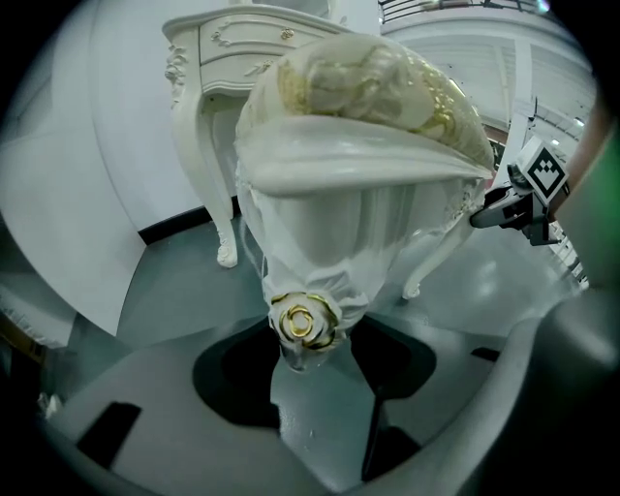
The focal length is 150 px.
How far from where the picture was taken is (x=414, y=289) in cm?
34.3

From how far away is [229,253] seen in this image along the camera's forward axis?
478 mm
